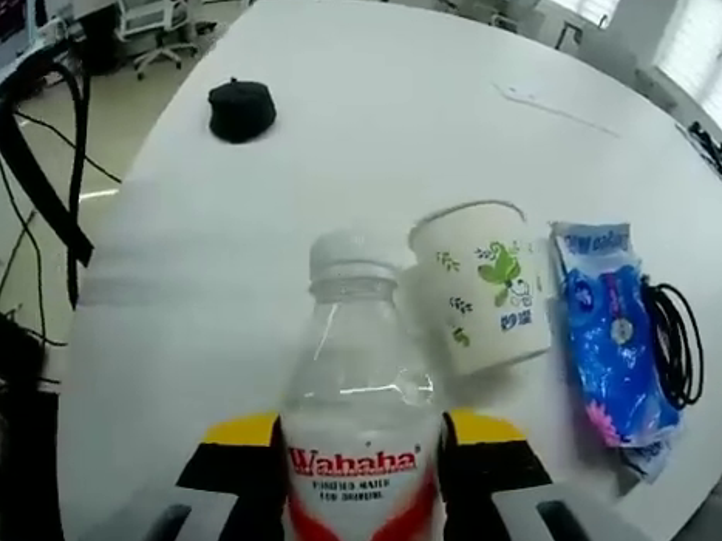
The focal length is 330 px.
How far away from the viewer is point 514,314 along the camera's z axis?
13.9 cm

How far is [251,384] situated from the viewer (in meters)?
0.162

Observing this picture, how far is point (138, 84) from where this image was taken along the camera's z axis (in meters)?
1.788

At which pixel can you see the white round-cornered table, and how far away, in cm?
(368, 73), 37.4 cm

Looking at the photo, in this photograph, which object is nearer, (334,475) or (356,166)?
(334,475)

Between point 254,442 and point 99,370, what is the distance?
0.145m

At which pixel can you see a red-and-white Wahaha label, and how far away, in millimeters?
(356, 428), 78 millimeters

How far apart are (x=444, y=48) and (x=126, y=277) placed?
60.7cm

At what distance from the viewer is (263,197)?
23.2cm

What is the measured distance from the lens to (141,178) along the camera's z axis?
231mm

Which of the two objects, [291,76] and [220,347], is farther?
[291,76]

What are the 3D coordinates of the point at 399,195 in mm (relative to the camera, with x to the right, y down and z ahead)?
(30, -58, 249)

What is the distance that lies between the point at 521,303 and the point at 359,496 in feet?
0.363

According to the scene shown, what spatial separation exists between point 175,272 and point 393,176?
181 millimetres

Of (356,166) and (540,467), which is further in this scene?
(356,166)

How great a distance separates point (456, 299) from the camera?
0.492 feet

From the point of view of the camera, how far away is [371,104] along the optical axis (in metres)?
0.324

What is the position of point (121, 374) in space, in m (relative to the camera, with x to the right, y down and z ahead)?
(-0.143, 0.062, 0.149)

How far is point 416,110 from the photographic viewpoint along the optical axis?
33.0 cm
